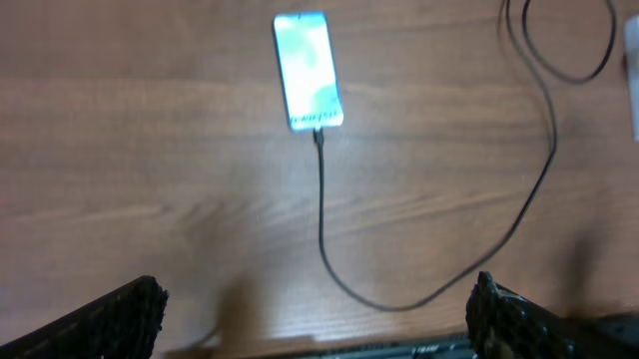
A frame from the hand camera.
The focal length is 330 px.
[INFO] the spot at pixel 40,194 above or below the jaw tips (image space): Above.
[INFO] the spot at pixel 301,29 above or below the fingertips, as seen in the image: Above.
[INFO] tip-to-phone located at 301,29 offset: Left by 27 mm, up by 63 mm, forward by 420 mm.
